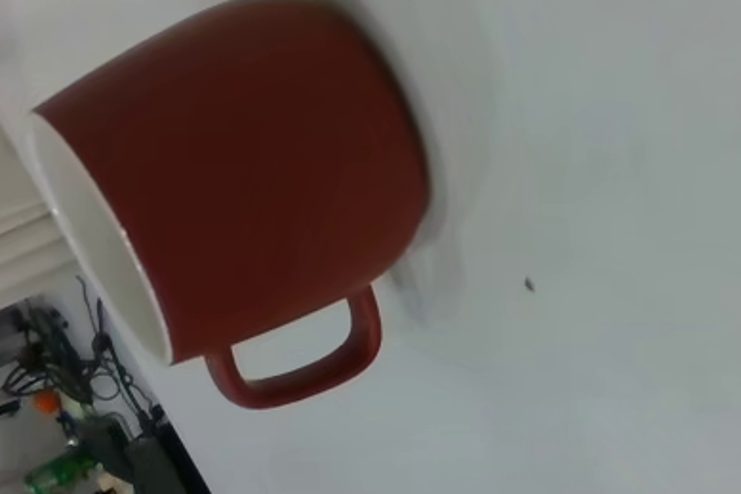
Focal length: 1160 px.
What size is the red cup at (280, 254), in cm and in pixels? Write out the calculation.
Actual size ≈ 12.6 cm
Edge pixels: (164, 31), (346, 379)
Size in pixels = sqrt((346 - 164)^2 + (379 - 31)^2) = 393 px
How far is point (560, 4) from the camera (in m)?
0.25
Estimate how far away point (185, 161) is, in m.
0.30
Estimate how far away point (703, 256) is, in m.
0.25
